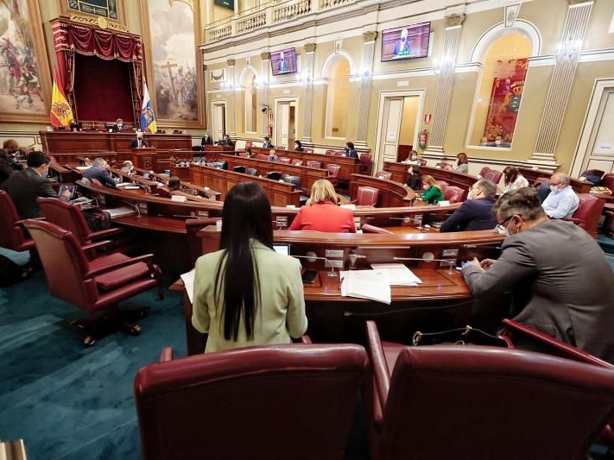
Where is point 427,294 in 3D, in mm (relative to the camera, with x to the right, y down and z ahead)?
(710, 384, 1851)

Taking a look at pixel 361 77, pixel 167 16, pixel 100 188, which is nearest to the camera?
pixel 100 188

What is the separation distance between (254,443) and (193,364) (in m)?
0.35

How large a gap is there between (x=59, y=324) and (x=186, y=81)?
1480 centimetres

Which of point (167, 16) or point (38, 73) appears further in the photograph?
point (167, 16)

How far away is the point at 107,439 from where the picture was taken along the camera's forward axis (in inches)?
67.3

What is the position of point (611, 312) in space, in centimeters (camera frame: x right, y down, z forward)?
(144, 39, 148)

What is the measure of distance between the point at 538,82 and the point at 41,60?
14838mm

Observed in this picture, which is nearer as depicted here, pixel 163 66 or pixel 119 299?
pixel 119 299

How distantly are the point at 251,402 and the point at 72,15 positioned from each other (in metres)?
15.2

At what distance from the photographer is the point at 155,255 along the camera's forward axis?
3719 mm

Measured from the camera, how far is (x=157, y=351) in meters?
2.38

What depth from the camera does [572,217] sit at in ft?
14.7

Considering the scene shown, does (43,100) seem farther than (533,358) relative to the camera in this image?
Yes

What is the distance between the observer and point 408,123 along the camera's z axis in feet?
42.1

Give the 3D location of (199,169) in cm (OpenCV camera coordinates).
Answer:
(-300, -169, 877)

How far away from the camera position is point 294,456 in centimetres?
96

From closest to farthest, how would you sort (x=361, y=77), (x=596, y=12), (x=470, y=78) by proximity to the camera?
(x=596, y=12)
(x=470, y=78)
(x=361, y=77)

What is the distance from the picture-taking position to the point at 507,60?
8.50m

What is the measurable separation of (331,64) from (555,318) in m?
11.6

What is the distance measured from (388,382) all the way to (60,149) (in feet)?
35.6

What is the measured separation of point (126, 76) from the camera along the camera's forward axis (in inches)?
514

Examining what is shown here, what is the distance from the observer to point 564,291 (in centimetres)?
155
